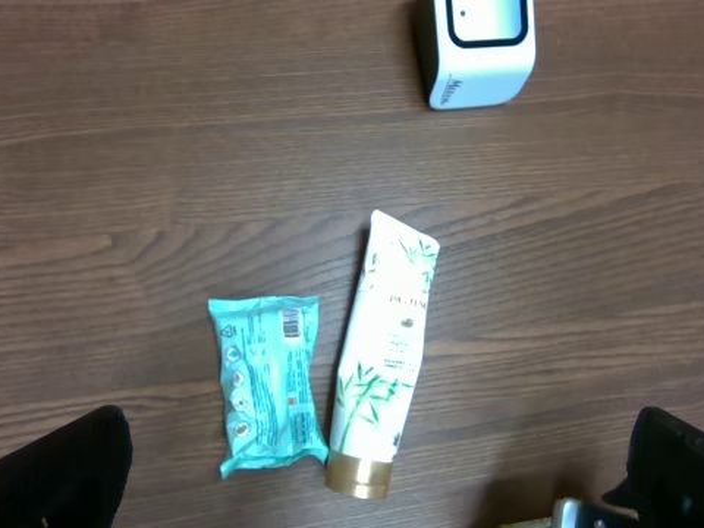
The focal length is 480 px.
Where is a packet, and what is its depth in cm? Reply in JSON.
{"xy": [267, 327], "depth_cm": 36.7}
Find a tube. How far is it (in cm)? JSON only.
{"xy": [380, 358], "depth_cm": 36.1}
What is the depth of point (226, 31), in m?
0.426
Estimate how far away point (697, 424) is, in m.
0.435
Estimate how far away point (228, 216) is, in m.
0.396
